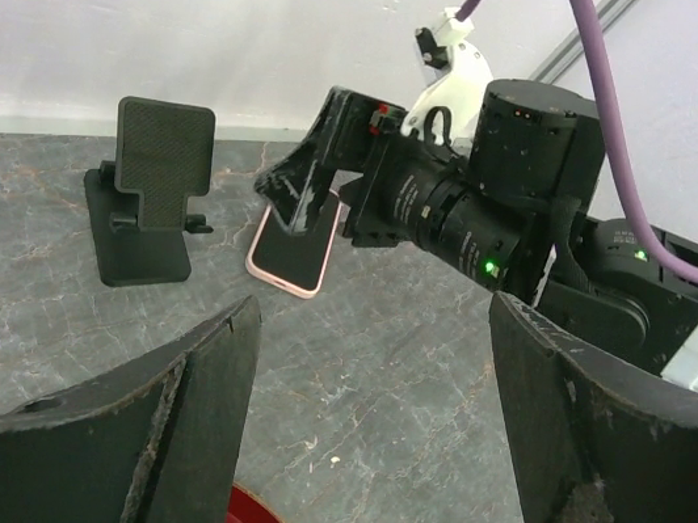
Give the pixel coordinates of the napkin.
I don't see any napkin in this image.
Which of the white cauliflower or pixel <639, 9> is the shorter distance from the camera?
There isn't a white cauliflower in this view.
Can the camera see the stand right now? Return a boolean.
true
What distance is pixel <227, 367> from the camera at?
~119 millimeters
